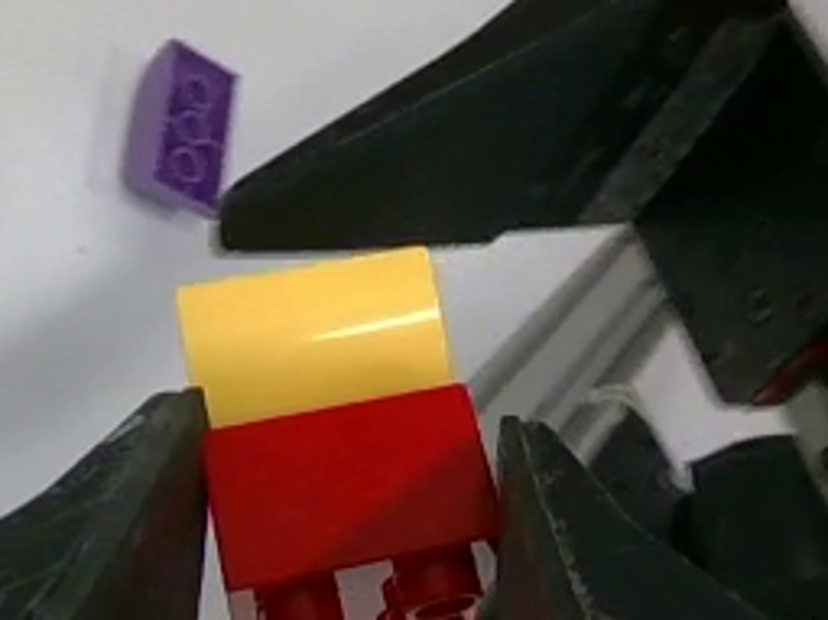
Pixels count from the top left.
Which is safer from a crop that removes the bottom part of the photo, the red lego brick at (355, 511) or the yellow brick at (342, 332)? The yellow brick.
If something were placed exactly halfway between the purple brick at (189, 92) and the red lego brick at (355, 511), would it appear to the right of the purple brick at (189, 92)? Yes.
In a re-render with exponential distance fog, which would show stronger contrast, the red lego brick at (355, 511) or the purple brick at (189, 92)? The red lego brick.
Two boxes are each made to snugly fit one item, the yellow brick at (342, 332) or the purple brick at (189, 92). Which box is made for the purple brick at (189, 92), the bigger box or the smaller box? The bigger box.
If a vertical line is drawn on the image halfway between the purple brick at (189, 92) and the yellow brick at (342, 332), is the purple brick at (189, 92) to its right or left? Left.
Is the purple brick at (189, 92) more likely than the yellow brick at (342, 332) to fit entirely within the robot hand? No.
